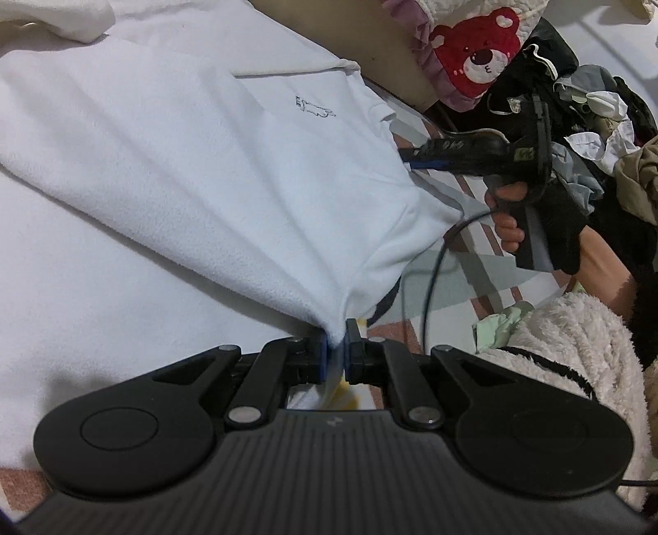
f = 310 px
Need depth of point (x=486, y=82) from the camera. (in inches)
Roughly 20.1 inches
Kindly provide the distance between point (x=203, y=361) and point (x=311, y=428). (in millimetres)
Roughly 44 millimetres
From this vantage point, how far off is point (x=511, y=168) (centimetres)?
Roughly 26.6 centimetres
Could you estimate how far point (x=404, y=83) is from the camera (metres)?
Roughly 0.528 metres
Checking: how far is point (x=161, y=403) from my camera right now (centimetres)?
Roughly 5.8 centimetres
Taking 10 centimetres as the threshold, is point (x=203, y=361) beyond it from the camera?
No
